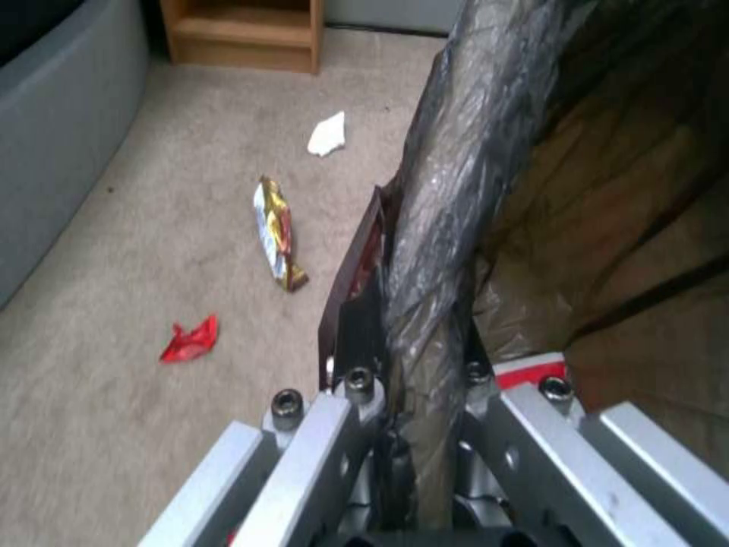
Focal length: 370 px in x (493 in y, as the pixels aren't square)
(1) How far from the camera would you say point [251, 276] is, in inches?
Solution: The estimated depth of point [251, 276] from the camera is 21.5 inches.
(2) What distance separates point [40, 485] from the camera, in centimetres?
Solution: Point [40, 485] sits 36.3 centimetres from the camera.
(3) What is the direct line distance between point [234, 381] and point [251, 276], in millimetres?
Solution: Taking depth into account, point [234, 381] and point [251, 276] are 134 millimetres apart.
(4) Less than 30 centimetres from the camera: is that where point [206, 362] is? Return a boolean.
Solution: False
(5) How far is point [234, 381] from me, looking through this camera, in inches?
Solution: Seen from the camera, point [234, 381] lies at a depth of 17.9 inches.
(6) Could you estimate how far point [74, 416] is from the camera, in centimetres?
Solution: From the viewpoint of this photo, point [74, 416] is 40.2 centimetres away.
